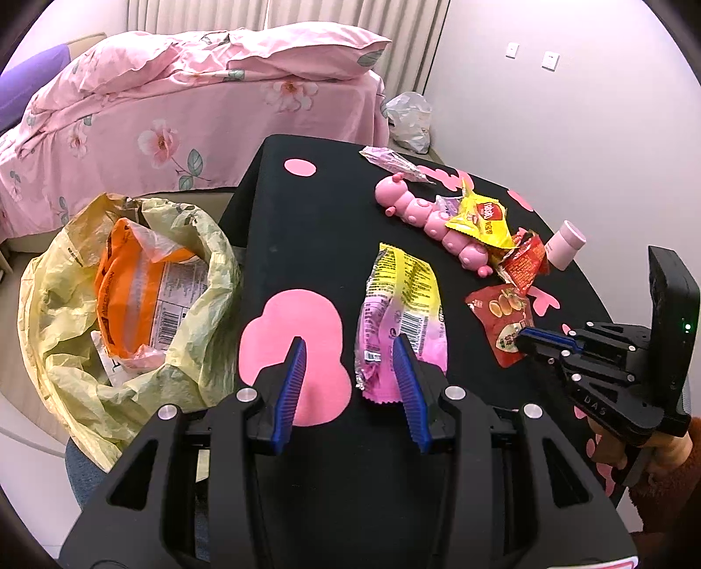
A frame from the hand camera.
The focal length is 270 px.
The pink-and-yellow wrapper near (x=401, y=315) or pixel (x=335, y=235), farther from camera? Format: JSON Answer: {"value": "pixel (x=335, y=235)"}
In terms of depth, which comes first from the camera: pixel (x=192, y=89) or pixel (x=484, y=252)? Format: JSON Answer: {"value": "pixel (x=484, y=252)"}
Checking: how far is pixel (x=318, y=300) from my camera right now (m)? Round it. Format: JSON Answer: {"value_m": 0.18}
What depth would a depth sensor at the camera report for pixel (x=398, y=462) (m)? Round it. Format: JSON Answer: {"value_m": 0.12}
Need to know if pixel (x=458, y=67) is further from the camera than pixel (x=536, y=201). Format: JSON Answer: {"value": true}
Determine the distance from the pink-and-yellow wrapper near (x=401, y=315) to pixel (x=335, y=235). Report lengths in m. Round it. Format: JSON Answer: {"value_m": 0.09}
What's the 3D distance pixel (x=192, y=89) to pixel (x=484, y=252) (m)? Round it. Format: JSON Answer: {"value_m": 0.59}
